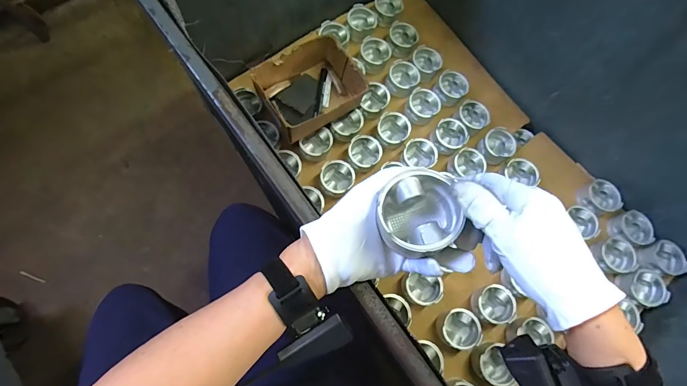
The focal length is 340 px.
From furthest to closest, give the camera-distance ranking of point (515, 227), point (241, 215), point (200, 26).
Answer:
point (200, 26) → point (241, 215) → point (515, 227)

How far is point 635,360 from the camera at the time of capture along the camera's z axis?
0.793ft

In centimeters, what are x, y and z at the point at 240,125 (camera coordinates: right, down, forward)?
(-12.0, -7.8, 39.5)

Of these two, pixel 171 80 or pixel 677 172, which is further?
pixel 171 80

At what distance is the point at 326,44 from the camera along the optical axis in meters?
0.783

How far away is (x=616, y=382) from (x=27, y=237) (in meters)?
1.335

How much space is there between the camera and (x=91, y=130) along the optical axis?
3.556 ft

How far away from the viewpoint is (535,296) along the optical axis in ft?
0.866

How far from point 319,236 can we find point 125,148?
3.409 feet

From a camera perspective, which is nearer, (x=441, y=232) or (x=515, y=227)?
(x=515, y=227)

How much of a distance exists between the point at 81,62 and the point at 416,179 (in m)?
1.362

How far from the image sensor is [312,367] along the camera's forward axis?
15.66 inches

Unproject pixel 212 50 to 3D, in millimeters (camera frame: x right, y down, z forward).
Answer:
(-291, -317, 755)

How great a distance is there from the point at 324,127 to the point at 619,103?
0.633 metres

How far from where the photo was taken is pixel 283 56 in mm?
752

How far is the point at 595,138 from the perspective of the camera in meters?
0.808

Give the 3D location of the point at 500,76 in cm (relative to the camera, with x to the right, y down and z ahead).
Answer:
(42.0, -31.2, 92.0)

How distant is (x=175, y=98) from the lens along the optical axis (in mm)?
1130

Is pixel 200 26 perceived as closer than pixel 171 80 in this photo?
Yes

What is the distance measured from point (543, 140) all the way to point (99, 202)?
126.7 cm

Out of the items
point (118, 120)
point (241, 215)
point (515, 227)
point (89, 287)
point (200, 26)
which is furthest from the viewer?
point (118, 120)

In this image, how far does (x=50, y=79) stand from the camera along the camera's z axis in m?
1.145

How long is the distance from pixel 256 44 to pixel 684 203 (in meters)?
1.022
